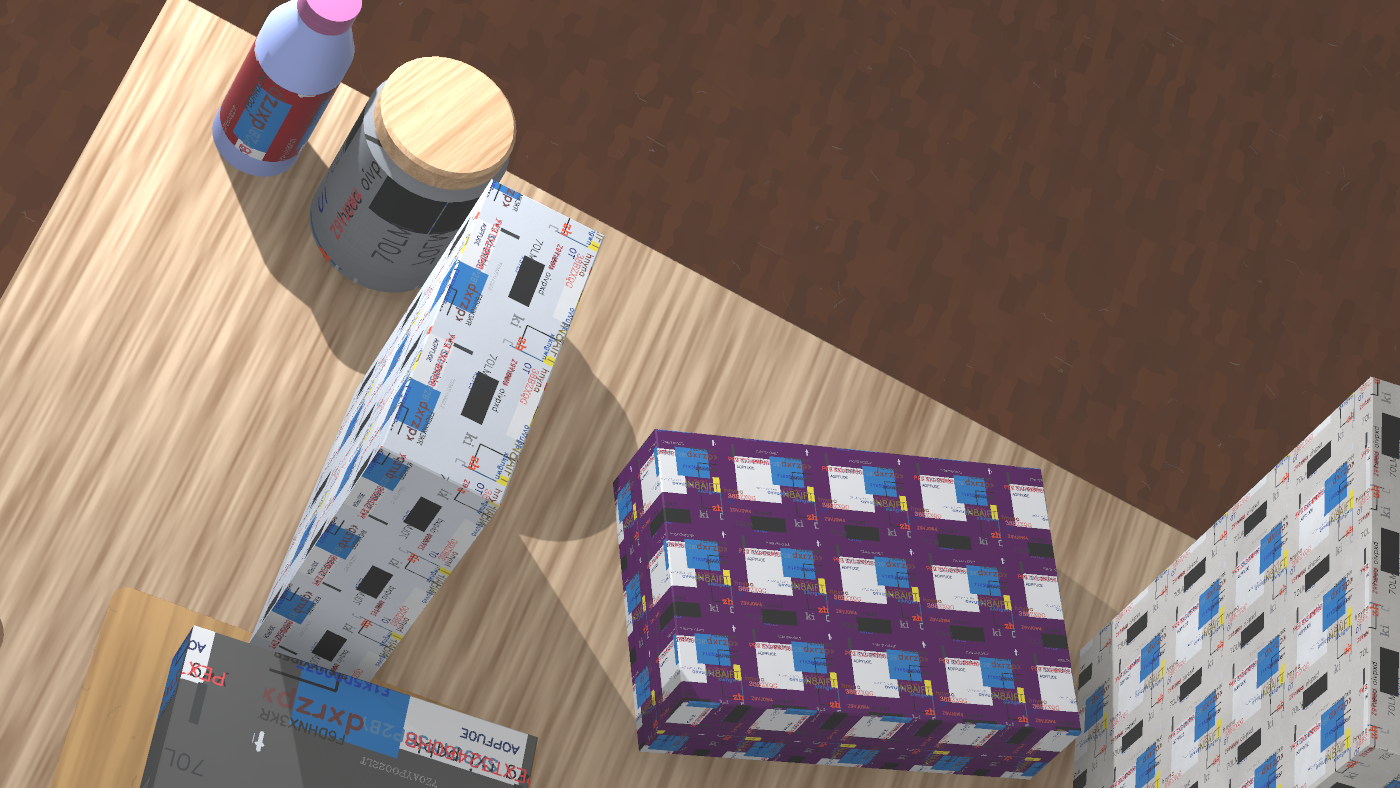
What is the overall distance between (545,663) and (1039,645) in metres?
0.256

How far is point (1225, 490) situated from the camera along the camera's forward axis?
324.2cm

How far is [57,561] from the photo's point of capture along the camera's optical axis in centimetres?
195.2

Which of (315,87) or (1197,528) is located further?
(1197,528)

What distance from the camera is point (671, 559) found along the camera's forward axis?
2.013 m

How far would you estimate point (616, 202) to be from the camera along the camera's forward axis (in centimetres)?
314.9

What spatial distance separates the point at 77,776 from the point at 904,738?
0.421m

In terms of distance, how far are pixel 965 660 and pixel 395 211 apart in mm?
368

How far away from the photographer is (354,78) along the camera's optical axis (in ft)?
10.204

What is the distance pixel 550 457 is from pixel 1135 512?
343mm

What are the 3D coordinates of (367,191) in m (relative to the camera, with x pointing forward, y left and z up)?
(2.034, 0.168, 0.102)

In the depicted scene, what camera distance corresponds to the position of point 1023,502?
2114mm

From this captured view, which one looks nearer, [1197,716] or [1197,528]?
[1197,716]

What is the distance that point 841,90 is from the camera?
3291 mm

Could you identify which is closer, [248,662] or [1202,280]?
[248,662]

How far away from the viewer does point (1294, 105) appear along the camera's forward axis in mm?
3477

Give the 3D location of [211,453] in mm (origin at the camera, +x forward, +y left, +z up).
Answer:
(2014, 244, -30)
